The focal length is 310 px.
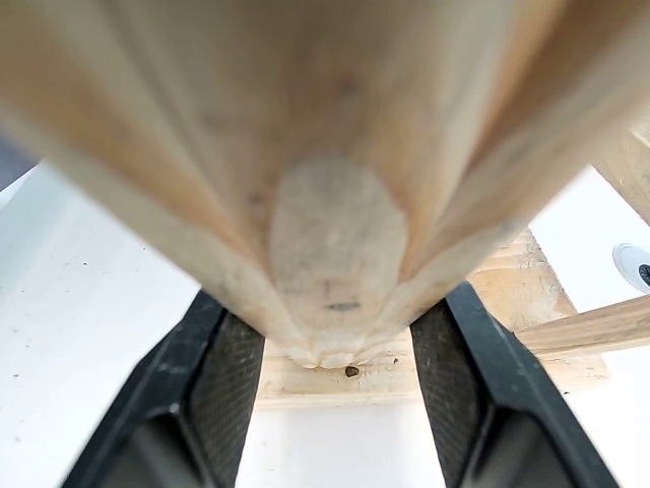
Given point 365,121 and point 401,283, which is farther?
point 401,283

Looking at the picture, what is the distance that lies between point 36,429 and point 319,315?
21.3 cm

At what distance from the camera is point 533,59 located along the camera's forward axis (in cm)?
3.5

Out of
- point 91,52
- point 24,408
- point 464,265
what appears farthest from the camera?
point 24,408

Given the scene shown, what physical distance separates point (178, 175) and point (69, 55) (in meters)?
0.016

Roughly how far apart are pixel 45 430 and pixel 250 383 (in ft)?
0.613

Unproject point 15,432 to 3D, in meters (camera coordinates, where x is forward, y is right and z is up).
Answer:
(0.170, -0.178, -0.100)

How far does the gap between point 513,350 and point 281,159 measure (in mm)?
54

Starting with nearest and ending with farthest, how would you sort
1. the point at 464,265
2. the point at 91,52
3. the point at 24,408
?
the point at 91,52
the point at 464,265
the point at 24,408

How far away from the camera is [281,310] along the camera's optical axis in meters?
0.066

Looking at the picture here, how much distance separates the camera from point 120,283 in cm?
22.4

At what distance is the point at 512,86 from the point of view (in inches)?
1.46

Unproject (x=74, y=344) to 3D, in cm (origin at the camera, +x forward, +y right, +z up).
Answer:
(19.9, -16.6, -5.8)

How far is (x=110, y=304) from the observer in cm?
21.5

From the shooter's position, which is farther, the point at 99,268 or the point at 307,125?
the point at 99,268

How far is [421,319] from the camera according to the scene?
0.074 meters

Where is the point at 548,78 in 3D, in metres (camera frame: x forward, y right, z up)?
(0.036, 0.025, 0.021)

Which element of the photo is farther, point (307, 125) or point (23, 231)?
point (23, 231)

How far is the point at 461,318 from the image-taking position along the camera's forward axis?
0.204 ft

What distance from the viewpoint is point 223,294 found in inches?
2.42

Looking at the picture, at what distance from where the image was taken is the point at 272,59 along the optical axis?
34mm
